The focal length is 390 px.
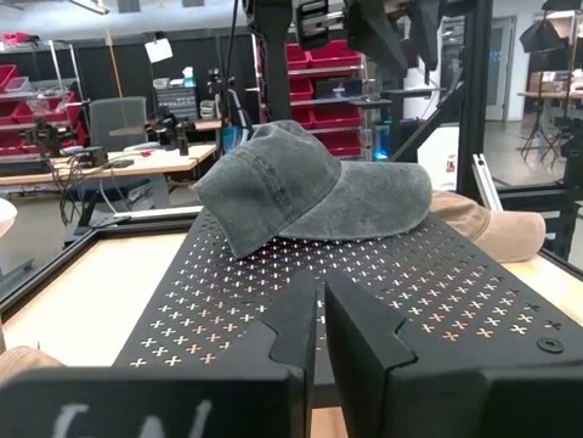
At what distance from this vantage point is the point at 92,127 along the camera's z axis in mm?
3083

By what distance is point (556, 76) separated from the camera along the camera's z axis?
4244 millimetres

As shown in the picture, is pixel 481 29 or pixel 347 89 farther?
pixel 347 89

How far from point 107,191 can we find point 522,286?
2654mm

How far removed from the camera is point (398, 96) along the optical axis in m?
3.503

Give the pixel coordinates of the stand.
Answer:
(258, 303)

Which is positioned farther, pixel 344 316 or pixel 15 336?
pixel 15 336

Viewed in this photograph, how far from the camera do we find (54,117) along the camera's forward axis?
4559mm

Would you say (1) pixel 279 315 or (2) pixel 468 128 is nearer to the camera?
(1) pixel 279 315

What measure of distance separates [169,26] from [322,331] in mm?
5398

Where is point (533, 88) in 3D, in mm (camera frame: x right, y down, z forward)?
(2674, -1440, 4350)

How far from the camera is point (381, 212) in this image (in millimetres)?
318

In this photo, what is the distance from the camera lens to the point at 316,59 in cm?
451.5

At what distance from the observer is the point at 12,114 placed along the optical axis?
454.0 centimetres

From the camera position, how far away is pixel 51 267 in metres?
0.625

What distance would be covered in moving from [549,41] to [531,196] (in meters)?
4.487

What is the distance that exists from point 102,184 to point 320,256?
2374 mm

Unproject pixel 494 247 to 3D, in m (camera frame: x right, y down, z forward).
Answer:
(0.279, 0.039, 0.540)
